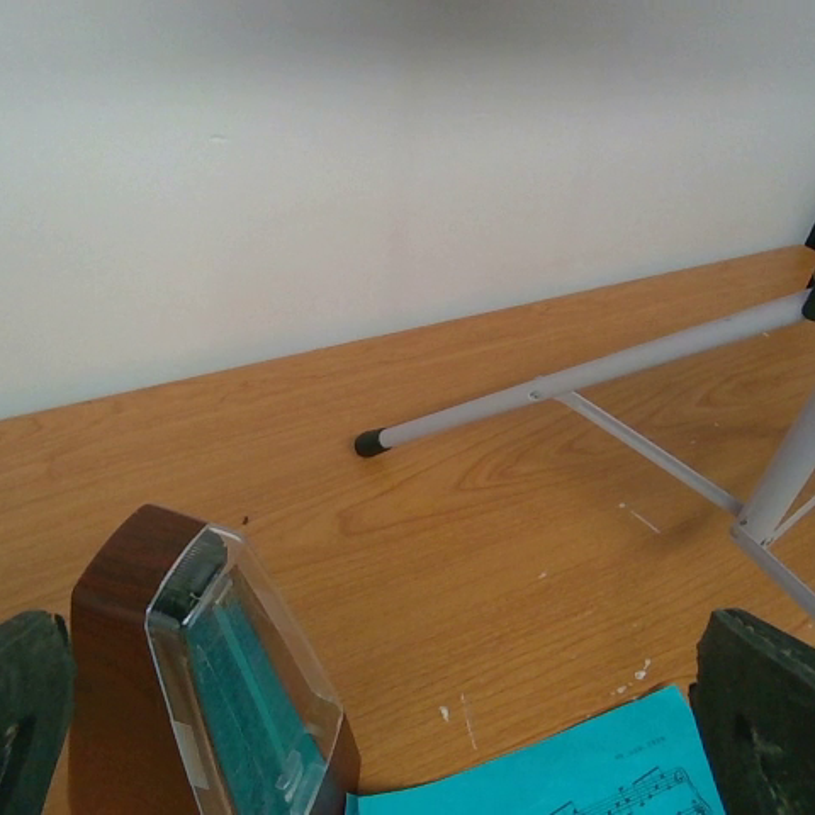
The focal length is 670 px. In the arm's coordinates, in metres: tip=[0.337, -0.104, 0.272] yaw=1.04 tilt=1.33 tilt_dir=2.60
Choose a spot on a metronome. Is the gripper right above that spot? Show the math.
Metronome: at (216, 681)
Spot straight below the gripper: below the picture
Error right in the picture: about -0.044 m
Error up in the picture: about 0.049 m
Picture right, in the arm's axes = (cos(yaw), sin(yaw)) = (cos(1.04), sin(1.04)) = (0.506, 0.862)
Picture up, in the arm's axes = (-sin(yaw), cos(yaw)) = (-0.862, 0.506)
Move = error right * picture right + error up * picture up = -0.044 * (0.506, 0.862) + 0.049 * (-0.862, 0.506) = (-0.065, -0.013) m
New position = tip + move = (0.337, -0.104) + (-0.065, -0.013) = (0.272, -0.117) m
Distance to move = sqrt((-0.065)^2 + (-0.013)^2) = 0.066 m
Lined up (within 0.02 m)? 0.066 >= 0.02, so no
